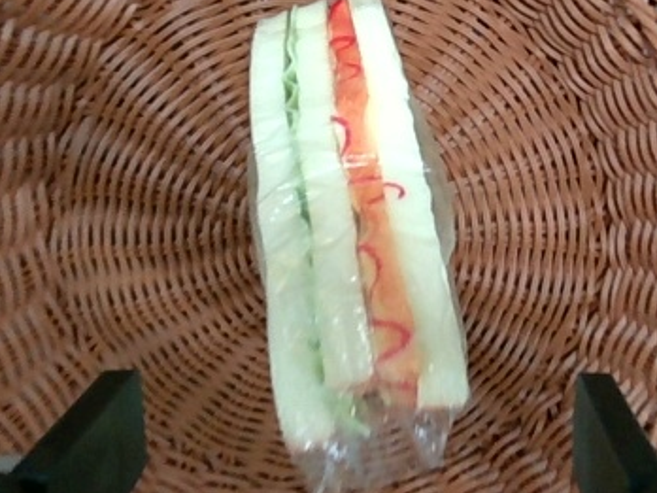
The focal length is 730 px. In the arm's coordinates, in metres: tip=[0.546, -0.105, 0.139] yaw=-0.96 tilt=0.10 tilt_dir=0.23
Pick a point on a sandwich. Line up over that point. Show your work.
Sandwich: pixel (350, 225)
Spot straight below the gripper: (366, 356)
Error right in the image ~ -0.004 m
Error up in the image ~ 0.029 m
Image right, in the arm's axes = (cos(yaw), sin(yaw)) = (cos(-0.96), sin(-0.96)) = (0.574, -0.819)
Image up, in the arm's axes = (-sin(yaw), cos(yaw)) = (0.819, 0.574)
Move = error right * image right + error up * image up = -0.004 * (0.574, -0.819) + 0.029 * (0.819, 0.574) = (0.021, 0.020) m
Goal = tip + move = (0.546, -0.105) + (0.021, 0.020) = (0.567, -0.085) m
Distance to move = sqrt(0.021**2 + 0.020**2) = 0.029 m
Lined up already (within 0.02 m)? 0.029 >= 0.02, so no
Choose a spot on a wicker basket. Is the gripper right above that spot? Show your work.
Wicker basket: pixel (16, 161)
Spot straight below the gripper: (366, 356)
Error right in the image ~ -0.132 m
Error up in the image ~ 0.041 m
Image right, in the arm's axes = (cos(yaw), sin(yaw)) = (cos(-0.96), sin(-0.96)) = (0.574, -0.819)
Image up, in the arm's axes = (-sin(yaw), cos(yaw)) = (0.819, 0.574)
Move = error right * image right + error up * image up = -0.132 * (0.574, -0.819) + 0.041 * (0.819, 0.574) = (-0.042, 0.132) m
Goal = tip + move = (0.546, -0.105) + (-0.042, 0.132) = (0.504, 0.027) m
Distance to move = sqrt((-0.042)**2 + 0.132**2) = 0.139 m
Lined up (within 0.02 m)? 0.139 >= 0.02, so no
